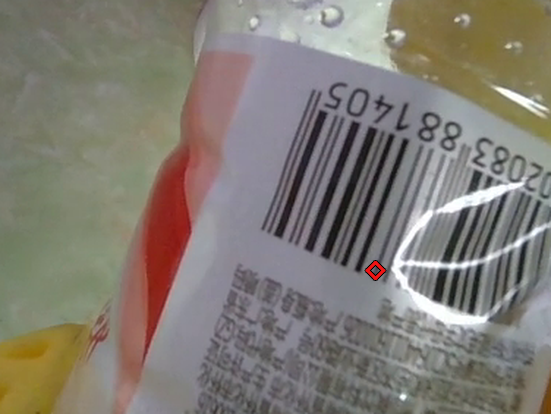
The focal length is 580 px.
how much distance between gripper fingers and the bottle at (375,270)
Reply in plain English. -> The gap from the gripper tips to the bottle at (375,270) is around 4.9 cm.
